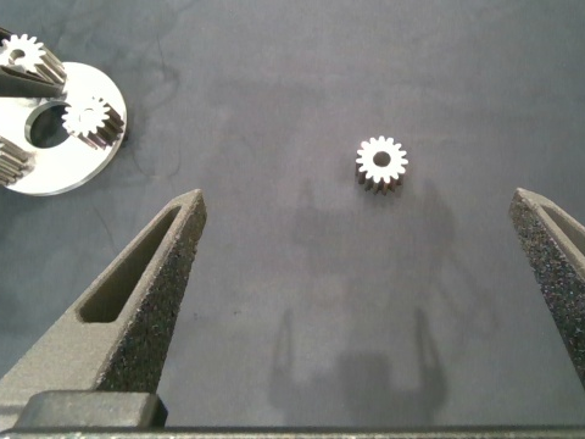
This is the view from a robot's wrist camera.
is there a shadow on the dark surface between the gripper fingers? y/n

Yes, there's a shadow there

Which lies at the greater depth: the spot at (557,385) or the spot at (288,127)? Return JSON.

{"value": "spot at (288,127)"}

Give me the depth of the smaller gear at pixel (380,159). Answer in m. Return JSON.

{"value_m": 0.327}

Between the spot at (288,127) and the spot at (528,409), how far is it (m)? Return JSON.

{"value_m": 0.300}

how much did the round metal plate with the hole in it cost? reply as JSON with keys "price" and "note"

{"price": null, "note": "can't tell the price from a photo"}

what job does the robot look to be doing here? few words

Gear pickup or assembly, by the look of it

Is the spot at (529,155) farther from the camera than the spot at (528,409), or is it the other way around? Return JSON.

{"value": "spot at (529,155)"}

